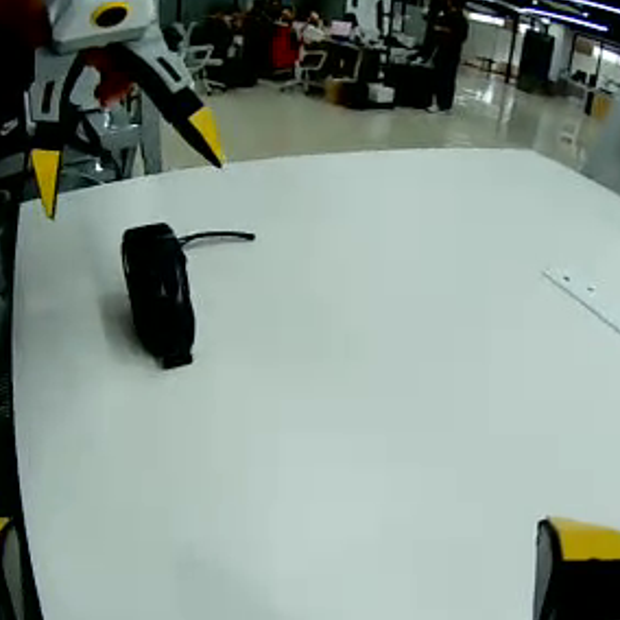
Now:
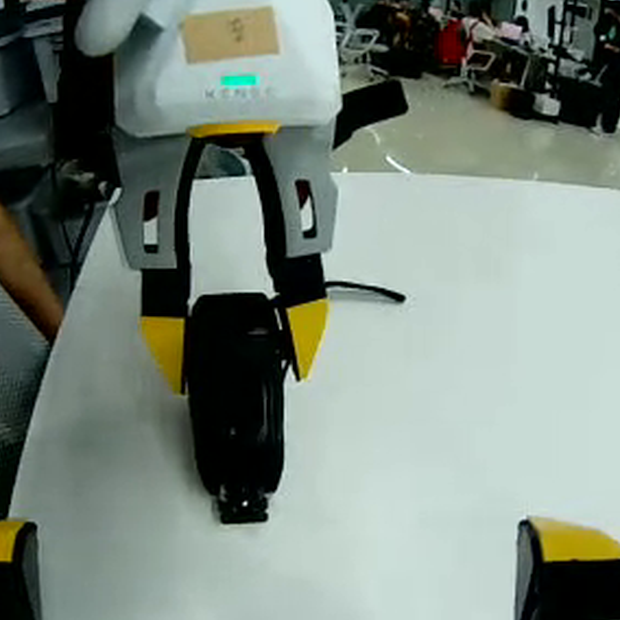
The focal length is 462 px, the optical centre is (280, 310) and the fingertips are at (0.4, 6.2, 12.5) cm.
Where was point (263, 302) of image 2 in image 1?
[166, 226]
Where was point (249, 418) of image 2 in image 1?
[171, 285]
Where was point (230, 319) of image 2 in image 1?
[149, 240]
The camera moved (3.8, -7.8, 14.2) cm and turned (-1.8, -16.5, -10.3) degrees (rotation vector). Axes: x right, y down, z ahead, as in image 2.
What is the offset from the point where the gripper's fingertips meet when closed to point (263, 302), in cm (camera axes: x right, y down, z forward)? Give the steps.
Same point in image 1: (166, 226)
Lens distortion: small
Corrected for the turn = (166, 226) rotated by (1.8, 16.5, 10.3) degrees = (318, 206)
Shift in y = 206 − 302 = -96 px
Pixels from centre = 206 − 310 = -104 px
Depth = (focal length × move down − pixels from centre × move ahead) ÷ shift = (462 × (-7.8) − (-104) × 14.2) ÷ (-96) = (-3603.6 − (-1476.8)) ÷ (-96) = -2126.8 ÷ (-96) = 22.2 cm
Right of the camera = (x − centre x) × depth ÷ focal length = (263 − 280) × 22.2 ÷ 462 = -0.8 cm
Down from the camera = (y − centre y) × depth ÷ focal length = (302 − 310) × 22.2 ÷ 462 = -0.4 cm
Offset = (right, down, depth) − fingertips = (-0.8, -0.4, 22.2) − (0.4, 6.2, 12.5) = (-1.2, -6.6, 9.7) cm
Between the fingers? no
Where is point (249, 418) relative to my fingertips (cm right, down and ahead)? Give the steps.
Same point in image 1: (171, 285)
Lens distortion: small
Corrected for the turn = (171, 285) rotated by (1.8, 16.5, 10.3) degrees = (313, 264)
Shift in y = 264 − 418 = -154 px
Pixels from centre = 264 − 310 = -46 px
Depth = (focal length × move down − pixels from centre × move ahead) ÷ shift = (462 × (-7.8) − (-46) × 14.2) ÷ (-154) = (-3603.6 − (-653.2)) ÷ (-154) = -2950.4 ÷ (-154) = 19.2 cm
Right of the camera = (x − centre x) × depth ÷ focal length = (249 − 280) × 19.2 ÷ 462 = -1.3 cm
Down from the camera = (y − centre y) × depth ÷ focal length = (418 − 310) × 19.2 ÷ 462 = 4.5 cm
Offset = (right, down, depth) − fingertips = (-1.3, 4.5, 19.2) − (0.4, 6.2, 12.5) = (-1.7, -1.7, 6.7) cm
Between the fingers? no
